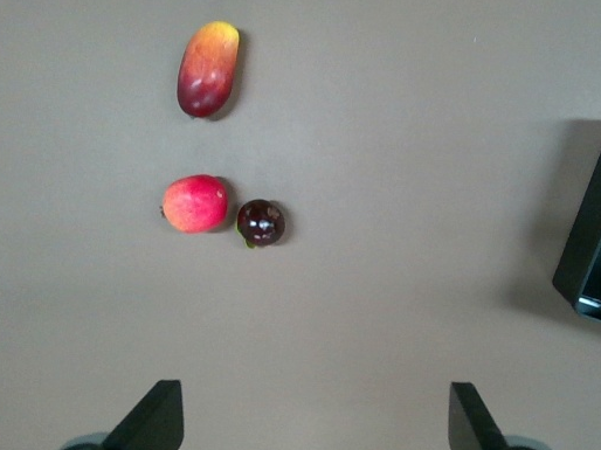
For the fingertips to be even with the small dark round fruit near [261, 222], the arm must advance 0.401 metres.
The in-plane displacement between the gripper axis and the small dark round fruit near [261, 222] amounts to 0.093 metres to the left and 0.041 metres up.
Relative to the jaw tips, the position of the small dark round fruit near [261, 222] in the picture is higher.
